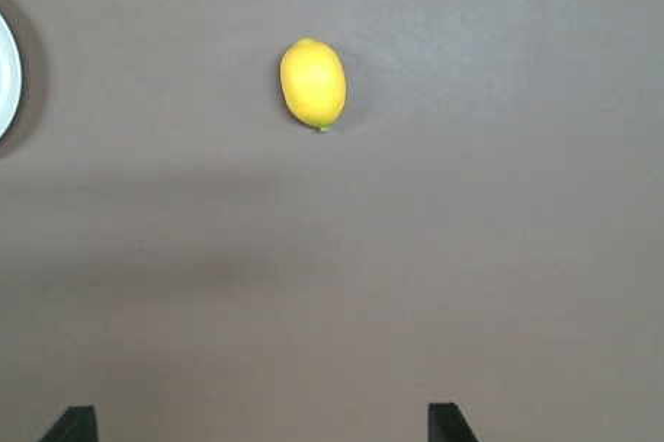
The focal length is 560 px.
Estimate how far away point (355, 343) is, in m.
0.64
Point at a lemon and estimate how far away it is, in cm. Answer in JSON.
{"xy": [313, 70], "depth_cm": 53.5}
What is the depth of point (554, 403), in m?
0.65
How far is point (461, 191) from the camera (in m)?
0.61
